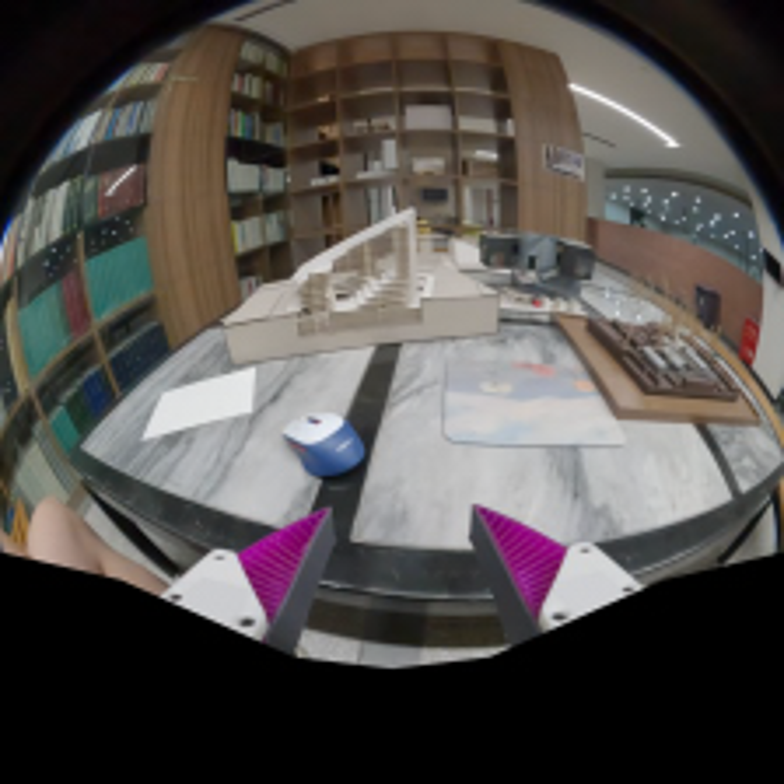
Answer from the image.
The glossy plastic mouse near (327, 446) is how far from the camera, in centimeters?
Roughly 31.0 cm from the viewpoint.

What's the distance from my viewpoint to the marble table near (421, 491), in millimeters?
Looks like 294 mm.

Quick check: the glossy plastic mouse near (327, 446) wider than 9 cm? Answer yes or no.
No

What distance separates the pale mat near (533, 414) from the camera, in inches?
15.0 in, roughly.

